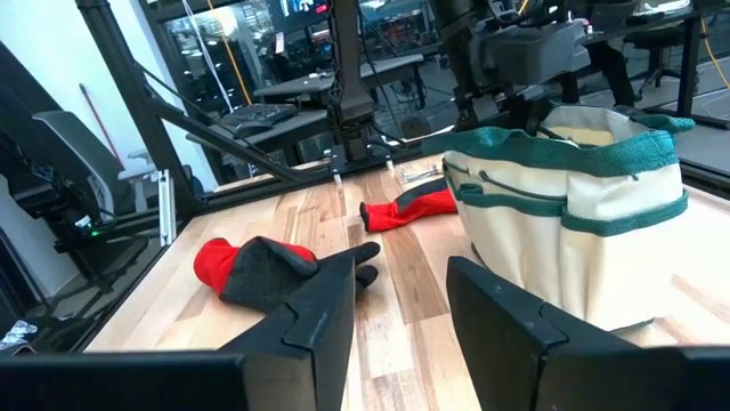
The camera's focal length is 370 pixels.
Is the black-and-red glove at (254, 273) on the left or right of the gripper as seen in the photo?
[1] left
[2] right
1

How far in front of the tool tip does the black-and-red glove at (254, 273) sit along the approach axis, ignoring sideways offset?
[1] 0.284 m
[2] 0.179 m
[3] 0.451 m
1

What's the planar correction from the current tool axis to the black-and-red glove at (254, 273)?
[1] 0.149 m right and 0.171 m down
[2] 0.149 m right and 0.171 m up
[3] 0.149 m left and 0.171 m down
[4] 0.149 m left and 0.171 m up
3

